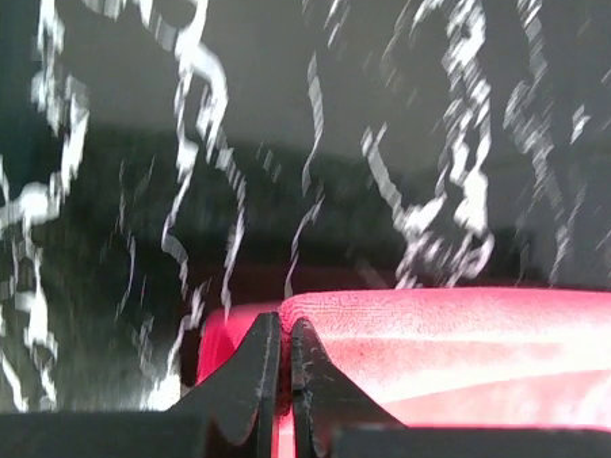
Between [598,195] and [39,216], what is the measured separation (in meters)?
0.283

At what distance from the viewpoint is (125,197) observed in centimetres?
19.5

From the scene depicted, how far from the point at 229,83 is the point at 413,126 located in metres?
0.088

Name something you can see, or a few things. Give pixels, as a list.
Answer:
- red cloth (496, 344)

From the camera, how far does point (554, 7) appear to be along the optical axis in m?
0.285

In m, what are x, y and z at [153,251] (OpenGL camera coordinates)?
(-0.057, -0.009, -0.199)

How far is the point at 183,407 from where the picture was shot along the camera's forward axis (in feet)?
0.271

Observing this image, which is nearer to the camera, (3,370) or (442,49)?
(3,370)

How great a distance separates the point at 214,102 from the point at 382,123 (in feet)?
0.252

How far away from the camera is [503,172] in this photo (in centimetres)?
27.1

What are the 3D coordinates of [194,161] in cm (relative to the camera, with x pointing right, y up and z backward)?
(-4.3, 2.6, -20.6)

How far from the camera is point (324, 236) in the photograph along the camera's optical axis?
0.228 meters

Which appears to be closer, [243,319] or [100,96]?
[100,96]

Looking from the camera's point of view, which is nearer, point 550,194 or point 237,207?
point 237,207

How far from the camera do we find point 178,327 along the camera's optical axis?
0.662 ft

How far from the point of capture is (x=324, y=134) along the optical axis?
22.9 cm

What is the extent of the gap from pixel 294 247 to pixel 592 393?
0.181 m

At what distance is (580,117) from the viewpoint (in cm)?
29.4
